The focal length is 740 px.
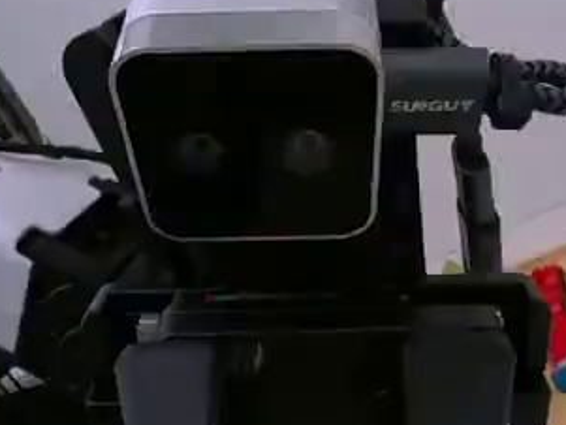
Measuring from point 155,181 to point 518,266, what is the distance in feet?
2.15

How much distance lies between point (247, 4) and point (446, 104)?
0.133 ft

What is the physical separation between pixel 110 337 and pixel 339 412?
0.05 metres

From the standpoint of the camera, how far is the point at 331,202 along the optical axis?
0.14 m

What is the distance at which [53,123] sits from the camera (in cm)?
82.1

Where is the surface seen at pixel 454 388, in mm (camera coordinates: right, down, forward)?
(31, 32, 132)

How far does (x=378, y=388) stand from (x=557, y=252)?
593 millimetres

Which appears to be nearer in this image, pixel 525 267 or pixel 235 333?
pixel 235 333

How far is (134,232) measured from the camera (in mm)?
277

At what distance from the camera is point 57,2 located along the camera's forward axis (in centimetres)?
78.8

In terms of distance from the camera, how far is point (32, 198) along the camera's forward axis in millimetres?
277

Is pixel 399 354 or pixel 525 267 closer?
pixel 399 354

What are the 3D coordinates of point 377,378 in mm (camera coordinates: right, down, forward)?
(19, 34, 148)

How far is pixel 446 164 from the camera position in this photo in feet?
2.62

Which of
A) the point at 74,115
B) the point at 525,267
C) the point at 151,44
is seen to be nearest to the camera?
the point at 151,44

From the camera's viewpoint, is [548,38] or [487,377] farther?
[548,38]

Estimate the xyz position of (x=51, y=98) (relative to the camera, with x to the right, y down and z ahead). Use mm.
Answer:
(-247, -120, 812)

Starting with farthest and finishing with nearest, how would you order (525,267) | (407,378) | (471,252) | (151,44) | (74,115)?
(74,115), (525,267), (471,252), (407,378), (151,44)

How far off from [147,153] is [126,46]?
19 mm

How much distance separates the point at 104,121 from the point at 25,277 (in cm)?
6.6

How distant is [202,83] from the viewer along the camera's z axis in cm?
12.0

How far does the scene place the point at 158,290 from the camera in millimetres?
172

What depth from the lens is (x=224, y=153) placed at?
129mm
